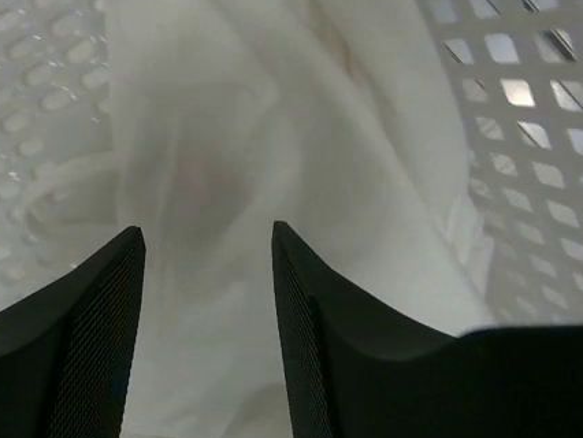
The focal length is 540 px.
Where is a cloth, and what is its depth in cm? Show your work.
Location: (281, 89)
Endpoints: (38, 184), (447, 83)
Size in the image = sqrt((447 - 38)^2 + (184 - 83)^2) = 421 px
Real size: about 13.0 cm
Depth = focal length * real size / size in the image = 540 * 13.0 / 421 = 16.7 cm
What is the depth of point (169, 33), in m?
0.162
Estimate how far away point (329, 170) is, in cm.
16.0
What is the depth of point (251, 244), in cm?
18.3
